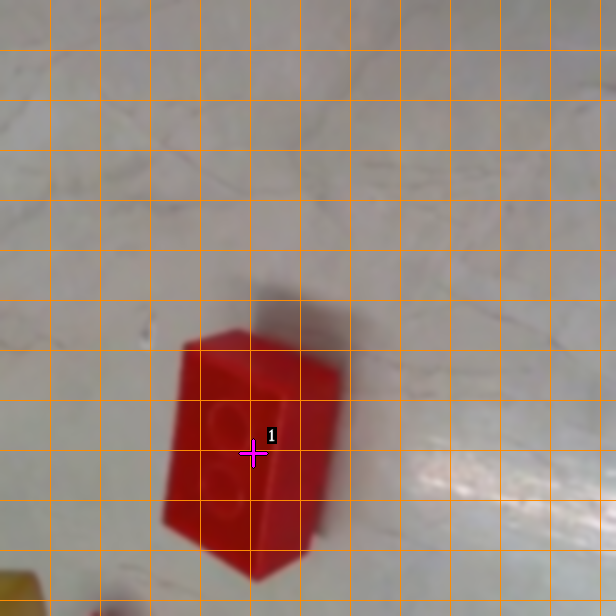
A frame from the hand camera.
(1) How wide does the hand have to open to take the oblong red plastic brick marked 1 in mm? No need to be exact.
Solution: 37
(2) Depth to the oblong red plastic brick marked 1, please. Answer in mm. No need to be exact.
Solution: 229
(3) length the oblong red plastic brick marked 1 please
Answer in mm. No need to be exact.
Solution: 53
